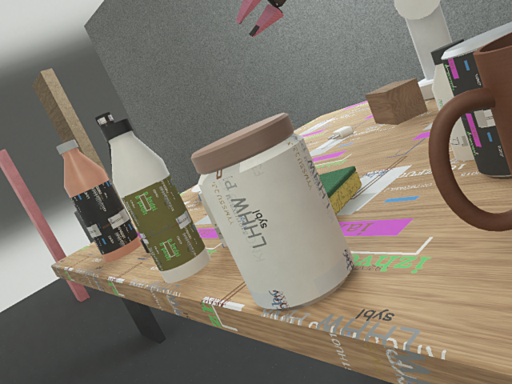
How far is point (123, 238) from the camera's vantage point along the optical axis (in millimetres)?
664

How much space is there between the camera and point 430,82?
0.795 meters

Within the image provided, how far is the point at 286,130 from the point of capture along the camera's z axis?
0.267m

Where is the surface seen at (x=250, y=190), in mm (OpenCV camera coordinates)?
(-3, -1, 256)

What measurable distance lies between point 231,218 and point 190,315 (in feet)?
0.575

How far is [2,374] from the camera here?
248.9 cm

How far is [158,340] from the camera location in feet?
6.484

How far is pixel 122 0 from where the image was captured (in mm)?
4337

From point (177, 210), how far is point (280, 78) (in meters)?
3.149

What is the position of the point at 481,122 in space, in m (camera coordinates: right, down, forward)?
(0.175, -0.054, 0.324)

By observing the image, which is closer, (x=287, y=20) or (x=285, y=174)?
(x=285, y=174)

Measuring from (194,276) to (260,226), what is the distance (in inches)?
7.67

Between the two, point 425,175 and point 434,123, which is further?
point 425,175

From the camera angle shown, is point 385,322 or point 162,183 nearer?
point 385,322

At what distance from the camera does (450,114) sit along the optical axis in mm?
206

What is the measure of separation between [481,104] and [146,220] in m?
0.321

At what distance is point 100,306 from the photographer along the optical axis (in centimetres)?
293.8
